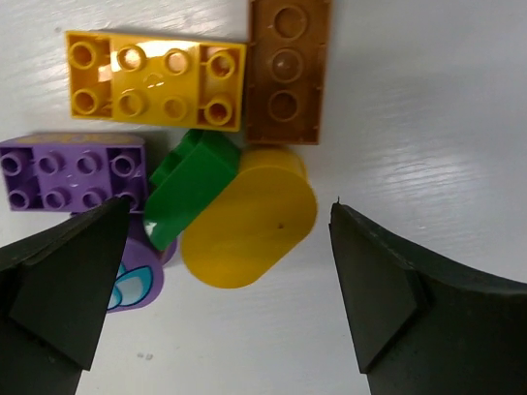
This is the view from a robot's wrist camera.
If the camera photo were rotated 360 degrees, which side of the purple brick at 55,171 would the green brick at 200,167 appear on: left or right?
right
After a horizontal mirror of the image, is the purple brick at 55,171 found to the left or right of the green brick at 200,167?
right
